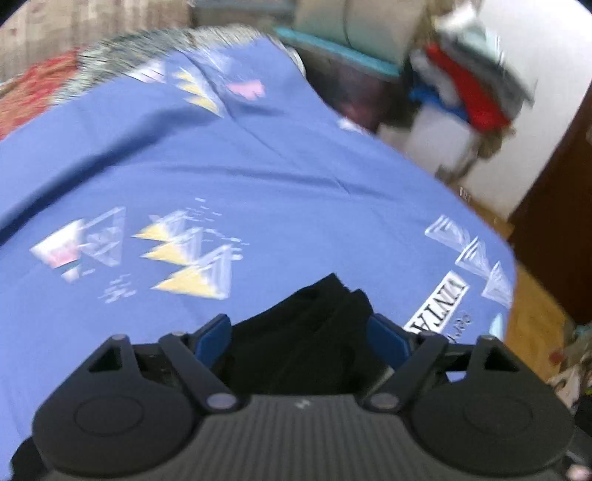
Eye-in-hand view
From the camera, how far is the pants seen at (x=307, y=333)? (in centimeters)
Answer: 22.0
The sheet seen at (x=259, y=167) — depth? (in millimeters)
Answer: 376
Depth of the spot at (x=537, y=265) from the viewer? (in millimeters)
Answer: 1115
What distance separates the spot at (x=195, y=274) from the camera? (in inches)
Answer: 10.5
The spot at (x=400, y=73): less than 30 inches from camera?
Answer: Yes
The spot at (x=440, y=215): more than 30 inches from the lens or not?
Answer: No
